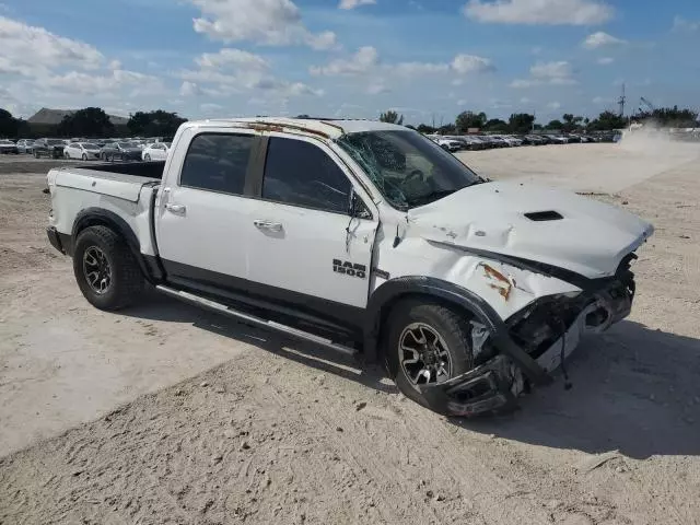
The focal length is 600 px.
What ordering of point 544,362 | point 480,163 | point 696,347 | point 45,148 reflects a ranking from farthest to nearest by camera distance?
point 45,148 > point 480,163 > point 696,347 > point 544,362

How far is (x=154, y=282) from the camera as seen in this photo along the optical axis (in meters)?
5.67

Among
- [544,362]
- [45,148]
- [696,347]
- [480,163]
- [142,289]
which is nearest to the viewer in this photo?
[544,362]

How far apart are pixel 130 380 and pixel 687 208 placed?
13271 millimetres

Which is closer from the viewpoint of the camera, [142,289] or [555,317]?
[555,317]

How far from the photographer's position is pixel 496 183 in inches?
190

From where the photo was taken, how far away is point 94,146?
4184 centimetres

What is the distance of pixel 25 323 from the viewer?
5.70 meters

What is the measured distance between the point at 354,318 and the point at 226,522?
163 cm

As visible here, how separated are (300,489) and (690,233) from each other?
9.49 m

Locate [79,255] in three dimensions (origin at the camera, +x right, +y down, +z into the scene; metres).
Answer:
(-2.75, -0.07, 6.09)

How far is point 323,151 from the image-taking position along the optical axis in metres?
4.39

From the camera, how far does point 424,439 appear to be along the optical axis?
12.3 ft

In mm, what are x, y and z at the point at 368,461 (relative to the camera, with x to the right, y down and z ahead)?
(106, 1165, 3523)

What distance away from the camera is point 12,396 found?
14.0 ft

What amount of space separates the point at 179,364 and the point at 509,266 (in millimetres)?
2740

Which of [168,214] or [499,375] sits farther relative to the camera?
[168,214]

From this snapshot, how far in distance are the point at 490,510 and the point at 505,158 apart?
123 ft

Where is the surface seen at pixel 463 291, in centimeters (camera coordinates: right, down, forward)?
(68, 17, 362)

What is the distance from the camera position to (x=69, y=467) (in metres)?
3.44

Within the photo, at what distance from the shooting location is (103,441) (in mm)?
3705

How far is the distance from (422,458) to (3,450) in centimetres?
252
